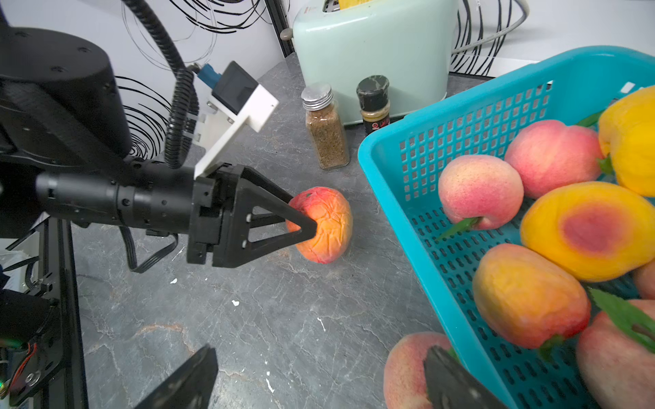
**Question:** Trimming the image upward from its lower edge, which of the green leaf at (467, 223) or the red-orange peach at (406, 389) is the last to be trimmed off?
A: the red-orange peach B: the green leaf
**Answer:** B

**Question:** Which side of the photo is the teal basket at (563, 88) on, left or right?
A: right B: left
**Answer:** A

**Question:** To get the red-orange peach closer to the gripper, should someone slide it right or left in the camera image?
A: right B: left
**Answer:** B

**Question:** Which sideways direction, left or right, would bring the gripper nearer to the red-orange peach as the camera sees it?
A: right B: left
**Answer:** A

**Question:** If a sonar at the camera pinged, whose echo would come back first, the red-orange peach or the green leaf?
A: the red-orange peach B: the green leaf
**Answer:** A

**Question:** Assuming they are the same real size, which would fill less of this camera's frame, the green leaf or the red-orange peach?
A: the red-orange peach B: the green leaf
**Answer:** B

